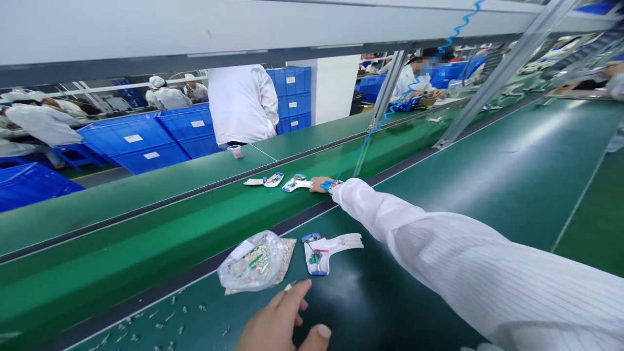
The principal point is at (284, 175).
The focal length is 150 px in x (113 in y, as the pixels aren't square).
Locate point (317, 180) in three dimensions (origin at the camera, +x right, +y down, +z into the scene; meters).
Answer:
(0.114, 0.022, 0.534)

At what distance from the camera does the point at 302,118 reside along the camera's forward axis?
6.604 feet

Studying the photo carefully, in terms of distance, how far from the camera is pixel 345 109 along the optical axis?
2.358m

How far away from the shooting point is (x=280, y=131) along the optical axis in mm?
2044

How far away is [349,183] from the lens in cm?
38.7

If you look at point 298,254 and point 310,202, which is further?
point 310,202

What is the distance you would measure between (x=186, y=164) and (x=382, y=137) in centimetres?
210.8

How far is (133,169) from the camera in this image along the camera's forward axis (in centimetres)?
155.3

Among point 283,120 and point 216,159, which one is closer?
point 216,159

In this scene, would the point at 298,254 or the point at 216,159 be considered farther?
the point at 216,159

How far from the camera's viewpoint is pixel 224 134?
108.8cm

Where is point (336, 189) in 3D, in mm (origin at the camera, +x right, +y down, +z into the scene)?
(130, 47, 387)

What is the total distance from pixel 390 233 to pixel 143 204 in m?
0.748

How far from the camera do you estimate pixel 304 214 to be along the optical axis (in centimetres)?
44.9

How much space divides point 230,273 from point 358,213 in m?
0.307

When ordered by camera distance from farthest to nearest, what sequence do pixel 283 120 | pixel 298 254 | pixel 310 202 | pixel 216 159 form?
pixel 283 120 → pixel 216 159 → pixel 310 202 → pixel 298 254

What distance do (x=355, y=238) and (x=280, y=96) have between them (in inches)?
72.99

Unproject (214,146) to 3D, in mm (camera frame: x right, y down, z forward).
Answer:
(-765, -417, 1676)

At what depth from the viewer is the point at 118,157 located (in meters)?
1.424

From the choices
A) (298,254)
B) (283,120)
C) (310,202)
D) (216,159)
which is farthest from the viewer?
(283,120)

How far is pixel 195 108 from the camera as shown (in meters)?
1.642

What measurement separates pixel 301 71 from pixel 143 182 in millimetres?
1888

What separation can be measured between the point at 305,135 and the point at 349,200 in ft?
3.759
